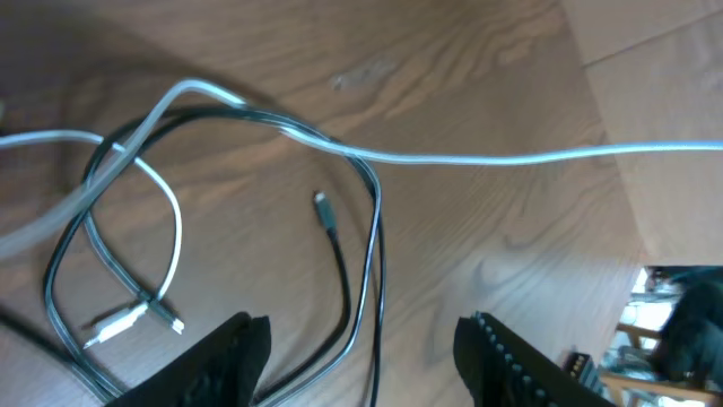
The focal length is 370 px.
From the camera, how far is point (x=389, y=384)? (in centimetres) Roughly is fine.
It's about 30 centimetres away.
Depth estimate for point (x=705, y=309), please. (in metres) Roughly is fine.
Roughly 1.42 metres from the viewpoint.
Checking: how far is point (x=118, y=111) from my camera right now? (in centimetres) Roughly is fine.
The depth is 21 centimetres.
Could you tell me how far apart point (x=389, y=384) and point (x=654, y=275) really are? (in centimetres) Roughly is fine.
The distance is about 352 centimetres.
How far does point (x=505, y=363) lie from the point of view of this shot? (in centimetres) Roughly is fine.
I'd say 7 centimetres.
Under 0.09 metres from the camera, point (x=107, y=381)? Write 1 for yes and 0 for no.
0
